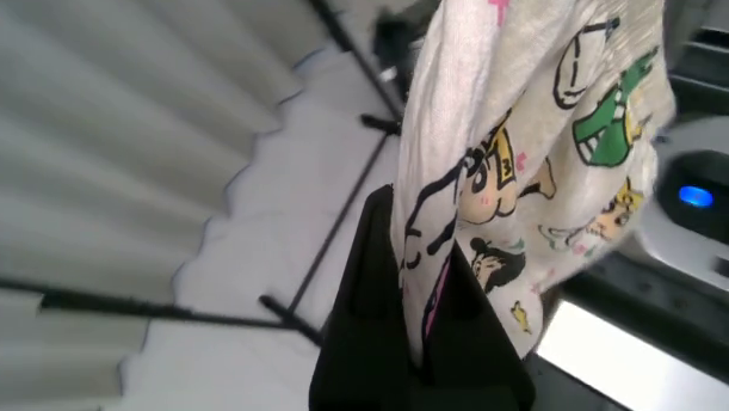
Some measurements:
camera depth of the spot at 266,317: 127.2 cm.
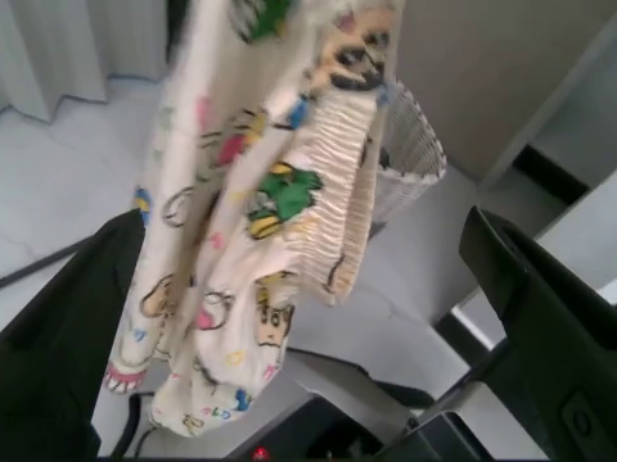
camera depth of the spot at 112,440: 73.0 cm.
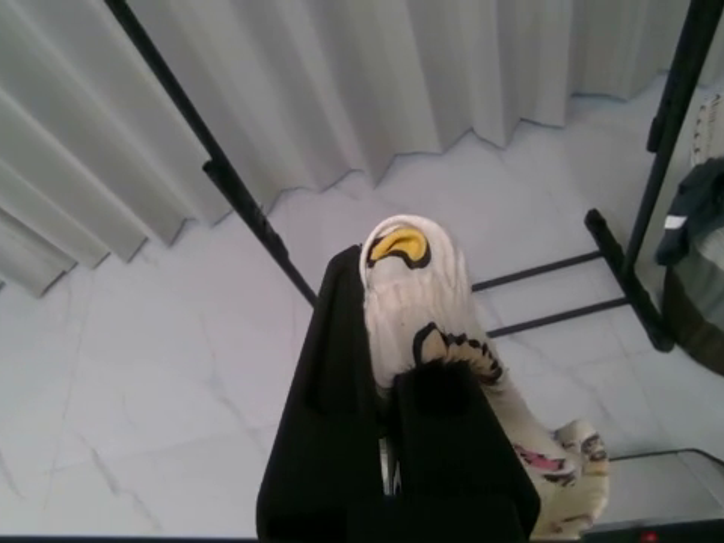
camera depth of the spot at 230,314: 148.1 cm.
